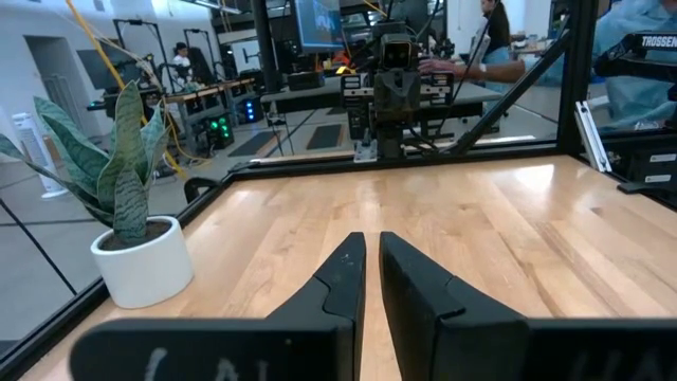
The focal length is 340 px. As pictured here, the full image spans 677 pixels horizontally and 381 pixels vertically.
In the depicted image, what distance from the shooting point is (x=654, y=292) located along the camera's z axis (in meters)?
0.323

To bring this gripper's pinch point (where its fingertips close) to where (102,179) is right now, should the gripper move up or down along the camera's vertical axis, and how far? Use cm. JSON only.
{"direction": "up", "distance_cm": 3.4}

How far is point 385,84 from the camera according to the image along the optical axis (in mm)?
538

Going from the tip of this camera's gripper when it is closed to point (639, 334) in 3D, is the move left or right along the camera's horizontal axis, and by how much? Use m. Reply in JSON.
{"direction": "right", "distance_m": 0.021}

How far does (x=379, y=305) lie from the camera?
35.4cm

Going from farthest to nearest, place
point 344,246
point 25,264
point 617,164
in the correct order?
1. point 25,264
2. point 617,164
3. point 344,246

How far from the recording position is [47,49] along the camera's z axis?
14.258 feet

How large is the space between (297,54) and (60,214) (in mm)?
3372

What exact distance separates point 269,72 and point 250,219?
0.748 meters

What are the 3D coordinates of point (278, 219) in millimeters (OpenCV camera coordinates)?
(-106, 44, 581)

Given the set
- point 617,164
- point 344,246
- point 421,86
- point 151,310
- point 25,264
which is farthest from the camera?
point 25,264

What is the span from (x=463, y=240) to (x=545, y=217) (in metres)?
0.133

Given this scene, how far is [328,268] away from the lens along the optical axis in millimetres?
79

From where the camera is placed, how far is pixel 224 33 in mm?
4791

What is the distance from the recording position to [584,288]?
0.340 metres

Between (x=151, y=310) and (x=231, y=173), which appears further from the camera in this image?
(x=231, y=173)

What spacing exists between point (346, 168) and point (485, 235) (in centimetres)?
37.5

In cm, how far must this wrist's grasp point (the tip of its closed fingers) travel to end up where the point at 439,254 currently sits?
34.0

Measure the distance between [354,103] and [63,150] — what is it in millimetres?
400

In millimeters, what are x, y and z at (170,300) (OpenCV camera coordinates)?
(-202, 126, 403)

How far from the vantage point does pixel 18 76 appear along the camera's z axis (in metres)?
4.109

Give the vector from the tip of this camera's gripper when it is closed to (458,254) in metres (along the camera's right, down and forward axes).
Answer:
(0.134, 0.056, 0.312)

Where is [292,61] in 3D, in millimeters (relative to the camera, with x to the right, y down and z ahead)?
(-169, -458, 1188)

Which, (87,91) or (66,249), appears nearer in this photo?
(66,249)

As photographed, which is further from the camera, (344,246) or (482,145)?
(482,145)

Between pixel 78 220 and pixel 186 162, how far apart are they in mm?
1431

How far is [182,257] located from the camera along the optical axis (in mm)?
411
